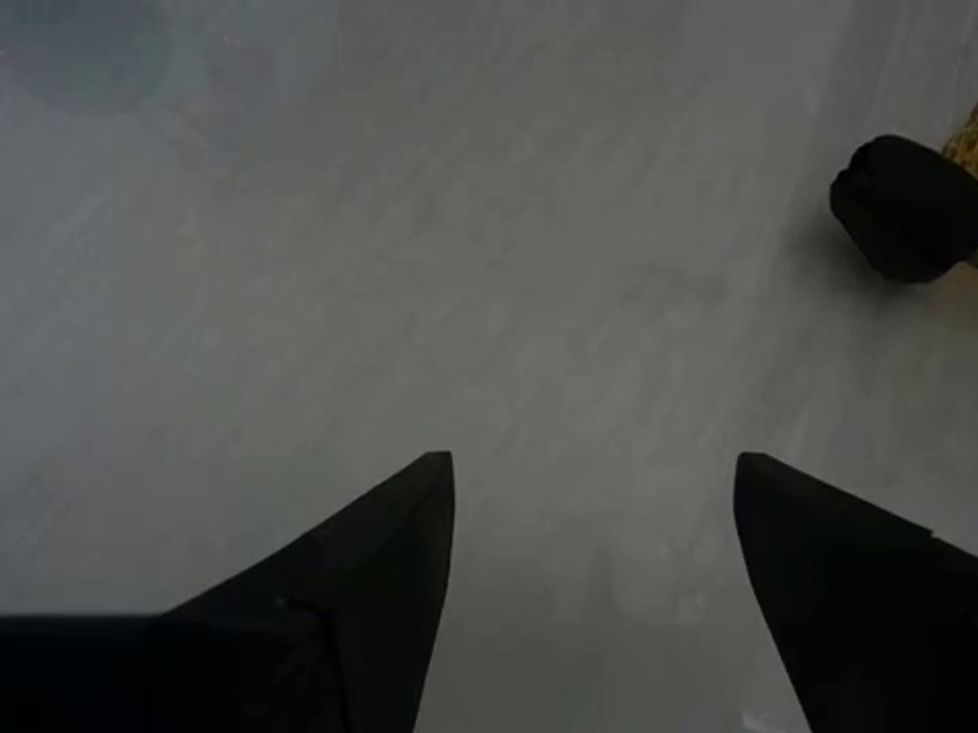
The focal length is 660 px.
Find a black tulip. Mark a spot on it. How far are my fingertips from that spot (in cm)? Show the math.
Where the fingertips would meet: pixel (599, 489), depth ~ 11.0 cm
Black tulip: pixel (911, 204), depth ~ 18.4 cm
Ahead = object depth - fingertip depth = 18.4 - 11.0 = 7.4 cm
Right of the fingertips ~ 9.5 cm
Down from the fingertips ~ -6.7 cm
Distance = sqrt(ahead**2 + right**2 + down**2) = sqrt(7.4**2 + 9.5**2 + (-6.7)**2) = 13.8 cm
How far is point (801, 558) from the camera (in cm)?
8.5
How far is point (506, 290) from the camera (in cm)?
20.5
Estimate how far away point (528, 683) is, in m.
0.167
